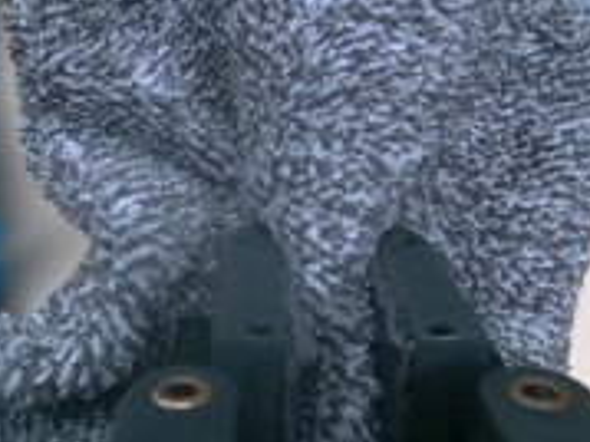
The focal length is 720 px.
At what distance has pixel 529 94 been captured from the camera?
98 millimetres

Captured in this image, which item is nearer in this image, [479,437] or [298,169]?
[479,437]

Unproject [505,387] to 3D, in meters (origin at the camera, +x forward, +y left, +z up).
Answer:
(0.070, -0.020, -0.016)

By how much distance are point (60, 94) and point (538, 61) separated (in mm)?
66

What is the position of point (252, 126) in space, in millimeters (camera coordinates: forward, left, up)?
(94, 6, 12)

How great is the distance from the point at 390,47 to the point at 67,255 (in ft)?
0.337

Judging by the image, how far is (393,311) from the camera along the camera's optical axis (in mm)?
80

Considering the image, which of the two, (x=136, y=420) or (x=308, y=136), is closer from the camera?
(x=136, y=420)

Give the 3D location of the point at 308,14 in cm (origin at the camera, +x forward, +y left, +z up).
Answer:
(8.8, -0.1, 2.5)

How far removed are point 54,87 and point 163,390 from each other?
0.053 m

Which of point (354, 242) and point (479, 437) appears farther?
point (354, 242)

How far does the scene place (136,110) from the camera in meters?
0.097

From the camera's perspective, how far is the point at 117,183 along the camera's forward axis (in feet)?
0.318

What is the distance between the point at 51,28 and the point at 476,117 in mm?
59

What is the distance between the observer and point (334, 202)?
0.296ft

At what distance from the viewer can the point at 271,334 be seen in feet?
0.244

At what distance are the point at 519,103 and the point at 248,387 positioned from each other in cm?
5.4

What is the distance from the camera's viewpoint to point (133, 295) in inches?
3.49

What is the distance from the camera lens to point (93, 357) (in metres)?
0.084

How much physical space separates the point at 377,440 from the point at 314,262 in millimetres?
22

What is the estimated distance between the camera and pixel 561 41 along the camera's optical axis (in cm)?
9.6
